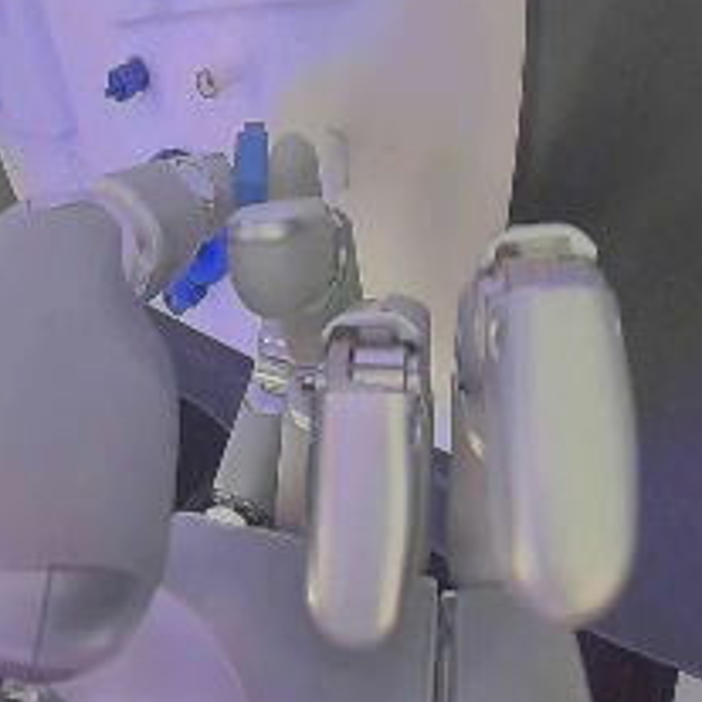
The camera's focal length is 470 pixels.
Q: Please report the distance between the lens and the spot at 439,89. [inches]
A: The camera is 5.1 in from the spot at 439,89.
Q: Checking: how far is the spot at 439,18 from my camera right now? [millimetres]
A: 117 mm or so.
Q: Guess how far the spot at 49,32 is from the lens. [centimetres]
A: The camera is 18.2 cm from the spot at 49,32.
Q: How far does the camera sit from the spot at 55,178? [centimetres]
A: The depth is 26.8 cm.
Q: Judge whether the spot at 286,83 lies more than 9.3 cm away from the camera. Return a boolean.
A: true
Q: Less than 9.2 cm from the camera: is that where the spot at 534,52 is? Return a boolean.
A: false
